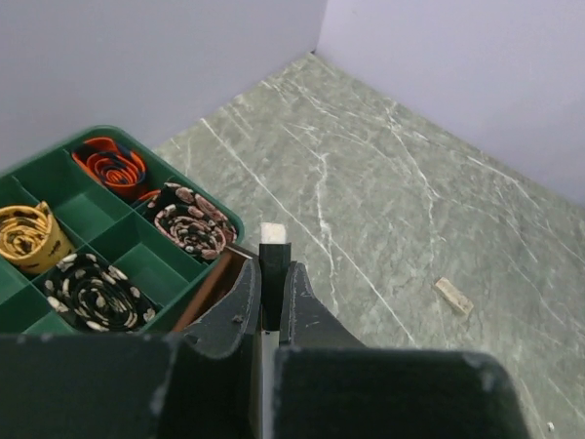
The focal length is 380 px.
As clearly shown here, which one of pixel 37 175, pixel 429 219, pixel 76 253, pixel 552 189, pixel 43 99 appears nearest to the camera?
pixel 76 253

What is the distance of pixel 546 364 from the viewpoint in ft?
1.583

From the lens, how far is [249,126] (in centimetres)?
64.0

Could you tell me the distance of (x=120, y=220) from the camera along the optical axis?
41.1 centimetres

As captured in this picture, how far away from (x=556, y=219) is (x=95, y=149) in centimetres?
73.1

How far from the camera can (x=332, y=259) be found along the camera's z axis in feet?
1.690

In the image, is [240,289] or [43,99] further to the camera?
[43,99]

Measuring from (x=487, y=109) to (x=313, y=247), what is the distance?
1.496 feet

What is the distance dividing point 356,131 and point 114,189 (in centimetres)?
42.3

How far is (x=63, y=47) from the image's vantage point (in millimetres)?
380

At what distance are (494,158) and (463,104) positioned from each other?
0.125 m

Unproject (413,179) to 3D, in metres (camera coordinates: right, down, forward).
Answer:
(0.205, -0.068, 0.643)

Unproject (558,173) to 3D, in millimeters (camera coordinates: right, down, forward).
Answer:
(497, -87, 703)

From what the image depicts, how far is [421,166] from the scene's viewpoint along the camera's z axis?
2.185ft

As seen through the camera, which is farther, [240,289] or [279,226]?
[279,226]

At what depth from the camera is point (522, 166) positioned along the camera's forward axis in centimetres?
73.3

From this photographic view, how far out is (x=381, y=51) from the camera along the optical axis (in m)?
0.759

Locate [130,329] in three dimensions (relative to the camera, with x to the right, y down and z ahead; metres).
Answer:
(-0.153, 0.103, 0.358)

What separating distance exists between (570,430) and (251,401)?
0.546 m

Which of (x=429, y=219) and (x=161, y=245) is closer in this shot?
(x=161, y=245)

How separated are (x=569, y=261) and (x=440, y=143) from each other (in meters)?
0.292

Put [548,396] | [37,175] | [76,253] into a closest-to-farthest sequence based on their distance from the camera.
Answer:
1. [76,253]
2. [37,175]
3. [548,396]

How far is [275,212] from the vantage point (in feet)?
1.785
